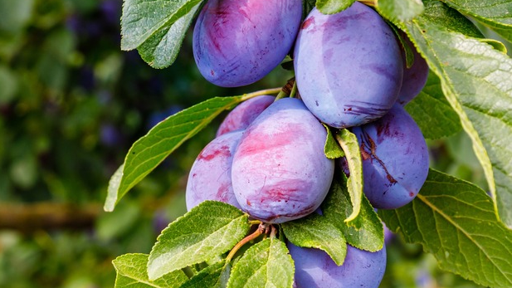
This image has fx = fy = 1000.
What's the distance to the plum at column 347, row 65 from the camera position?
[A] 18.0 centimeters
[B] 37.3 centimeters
B

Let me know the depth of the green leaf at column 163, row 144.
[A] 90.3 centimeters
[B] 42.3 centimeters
B

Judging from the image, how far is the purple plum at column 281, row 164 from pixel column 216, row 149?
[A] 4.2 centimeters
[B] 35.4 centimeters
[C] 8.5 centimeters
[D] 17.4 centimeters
A

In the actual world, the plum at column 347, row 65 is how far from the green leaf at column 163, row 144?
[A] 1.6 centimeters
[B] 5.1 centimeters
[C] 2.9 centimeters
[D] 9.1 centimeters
D

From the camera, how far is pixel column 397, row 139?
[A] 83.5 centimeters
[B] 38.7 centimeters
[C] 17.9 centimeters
B

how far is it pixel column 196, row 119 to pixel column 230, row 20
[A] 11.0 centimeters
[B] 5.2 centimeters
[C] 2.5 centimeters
B

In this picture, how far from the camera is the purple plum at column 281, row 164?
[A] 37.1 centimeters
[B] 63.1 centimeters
A

